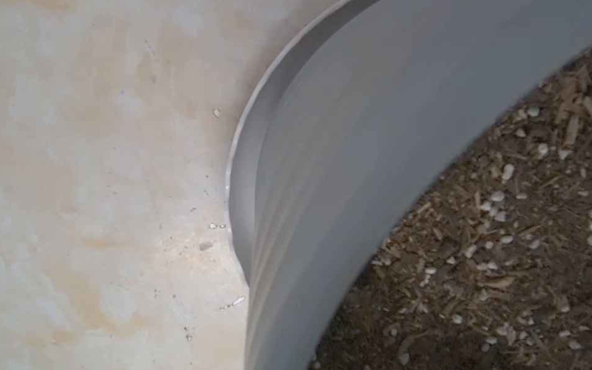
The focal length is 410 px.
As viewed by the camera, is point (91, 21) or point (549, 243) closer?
point (549, 243)

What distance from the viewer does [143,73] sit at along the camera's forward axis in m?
0.20

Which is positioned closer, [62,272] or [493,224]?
[493,224]

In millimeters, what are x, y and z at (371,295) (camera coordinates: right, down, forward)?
(25, 36, 151)

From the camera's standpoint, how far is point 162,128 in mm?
216

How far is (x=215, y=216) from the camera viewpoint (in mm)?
239

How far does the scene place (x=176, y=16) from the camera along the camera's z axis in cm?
19.6

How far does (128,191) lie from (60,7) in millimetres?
97

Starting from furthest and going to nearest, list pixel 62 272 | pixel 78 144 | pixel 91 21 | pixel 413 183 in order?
1. pixel 62 272
2. pixel 78 144
3. pixel 91 21
4. pixel 413 183

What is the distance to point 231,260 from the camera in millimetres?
251

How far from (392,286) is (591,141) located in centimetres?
7.5

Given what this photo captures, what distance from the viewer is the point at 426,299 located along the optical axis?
0.510ft

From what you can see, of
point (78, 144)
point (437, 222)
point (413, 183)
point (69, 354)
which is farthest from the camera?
point (69, 354)

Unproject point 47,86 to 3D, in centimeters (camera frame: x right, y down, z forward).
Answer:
(-13.1, -4.8, 20.1)

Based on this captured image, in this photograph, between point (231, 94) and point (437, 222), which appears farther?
point (231, 94)

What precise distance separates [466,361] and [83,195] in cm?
20.1

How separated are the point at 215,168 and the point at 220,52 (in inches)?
2.33

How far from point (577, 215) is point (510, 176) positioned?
1.08 inches

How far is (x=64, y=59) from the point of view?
19.7cm

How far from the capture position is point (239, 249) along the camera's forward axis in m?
0.24

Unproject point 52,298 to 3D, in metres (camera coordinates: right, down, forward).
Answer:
(-0.156, 0.068, 0.249)

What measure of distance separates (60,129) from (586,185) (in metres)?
0.23

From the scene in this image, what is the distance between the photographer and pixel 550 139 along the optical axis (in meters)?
0.14
